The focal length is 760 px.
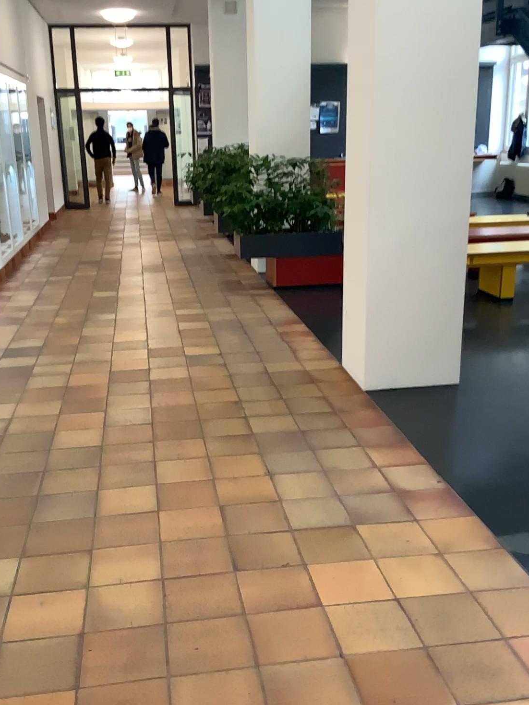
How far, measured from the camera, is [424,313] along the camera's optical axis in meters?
4.46

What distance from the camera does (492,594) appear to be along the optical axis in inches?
99.6

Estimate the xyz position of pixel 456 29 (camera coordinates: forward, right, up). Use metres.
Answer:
(4.03, 1.00, 1.69)

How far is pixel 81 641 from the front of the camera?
7.59 ft

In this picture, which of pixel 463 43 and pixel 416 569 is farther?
pixel 463 43

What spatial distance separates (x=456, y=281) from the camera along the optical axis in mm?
4468

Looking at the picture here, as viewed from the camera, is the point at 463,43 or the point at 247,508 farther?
the point at 463,43

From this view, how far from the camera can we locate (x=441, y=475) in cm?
344

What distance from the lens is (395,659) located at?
2219mm

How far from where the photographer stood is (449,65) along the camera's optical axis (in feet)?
13.4

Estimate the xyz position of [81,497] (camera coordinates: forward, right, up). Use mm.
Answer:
(3220, -773, -614)

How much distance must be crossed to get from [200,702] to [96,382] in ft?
9.34

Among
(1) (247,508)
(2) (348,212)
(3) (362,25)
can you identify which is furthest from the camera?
(2) (348,212)

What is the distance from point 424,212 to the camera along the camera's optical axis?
4291 mm

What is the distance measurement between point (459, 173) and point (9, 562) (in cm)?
309

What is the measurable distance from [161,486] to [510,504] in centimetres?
146

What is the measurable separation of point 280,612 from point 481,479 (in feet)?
4.35

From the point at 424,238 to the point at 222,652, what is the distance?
9.07 feet

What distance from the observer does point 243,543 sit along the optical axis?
2855mm

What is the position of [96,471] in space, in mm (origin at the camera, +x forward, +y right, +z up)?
(3455, -764, -544)

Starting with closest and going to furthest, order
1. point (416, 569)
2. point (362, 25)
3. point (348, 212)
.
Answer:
point (416, 569) → point (362, 25) → point (348, 212)

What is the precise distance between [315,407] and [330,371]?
0.65 m
